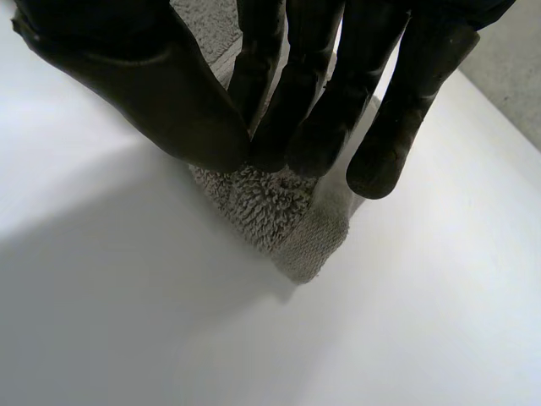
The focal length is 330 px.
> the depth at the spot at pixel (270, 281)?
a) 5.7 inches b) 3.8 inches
a) 5.7 inches
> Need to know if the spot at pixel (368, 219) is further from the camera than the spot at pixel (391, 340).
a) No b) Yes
b) Yes
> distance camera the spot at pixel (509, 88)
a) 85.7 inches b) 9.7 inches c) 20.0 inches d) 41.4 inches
c) 20.0 inches
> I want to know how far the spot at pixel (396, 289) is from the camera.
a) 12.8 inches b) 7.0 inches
b) 7.0 inches
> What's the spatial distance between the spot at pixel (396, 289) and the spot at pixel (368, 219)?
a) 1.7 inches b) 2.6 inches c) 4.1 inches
a) 1.7 inches
